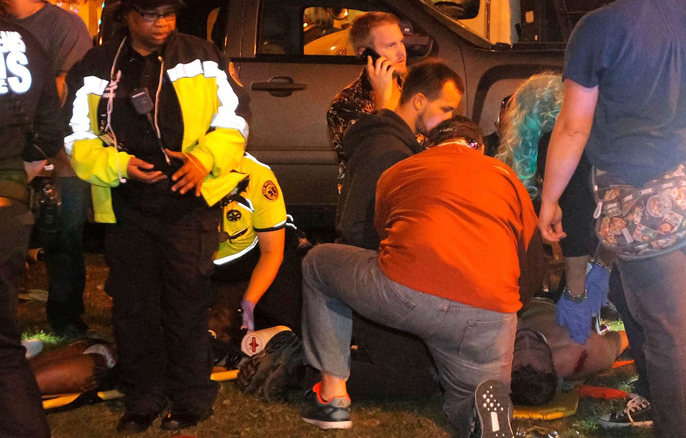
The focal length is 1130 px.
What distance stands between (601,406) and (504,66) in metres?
2.73

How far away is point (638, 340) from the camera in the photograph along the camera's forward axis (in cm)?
465

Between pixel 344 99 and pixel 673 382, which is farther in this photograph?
pixel 344 99

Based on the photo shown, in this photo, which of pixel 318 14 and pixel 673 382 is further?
pixel 318 14

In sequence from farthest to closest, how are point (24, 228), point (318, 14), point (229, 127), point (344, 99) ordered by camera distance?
point (318, 14) → point (344, 99) → point (229, 127) → point (24, 228)

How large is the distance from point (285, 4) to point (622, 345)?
3.37 meters

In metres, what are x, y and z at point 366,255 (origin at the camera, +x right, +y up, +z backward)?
(0.10, -0.15, -4.59)

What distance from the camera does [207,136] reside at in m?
4.70

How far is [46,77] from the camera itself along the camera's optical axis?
4099 millimetres

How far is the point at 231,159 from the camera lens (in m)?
4.73

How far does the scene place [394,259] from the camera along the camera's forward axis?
438 cm

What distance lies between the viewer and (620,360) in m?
5.46

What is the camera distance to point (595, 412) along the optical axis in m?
4.92

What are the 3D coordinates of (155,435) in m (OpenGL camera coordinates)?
(-0.77, -0.90, -4.80)

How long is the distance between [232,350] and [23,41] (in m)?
2.20

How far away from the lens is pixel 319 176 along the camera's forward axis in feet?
23.8

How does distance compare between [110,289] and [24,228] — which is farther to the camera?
[110,289]

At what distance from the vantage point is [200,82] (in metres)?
4.67

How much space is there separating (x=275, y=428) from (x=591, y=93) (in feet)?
6.36

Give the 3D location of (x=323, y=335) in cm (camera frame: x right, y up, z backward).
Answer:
(-8, -49, -480)

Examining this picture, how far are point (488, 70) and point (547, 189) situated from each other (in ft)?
9.64

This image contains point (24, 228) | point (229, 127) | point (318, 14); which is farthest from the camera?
point (318, 14)

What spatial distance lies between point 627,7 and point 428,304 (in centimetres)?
133
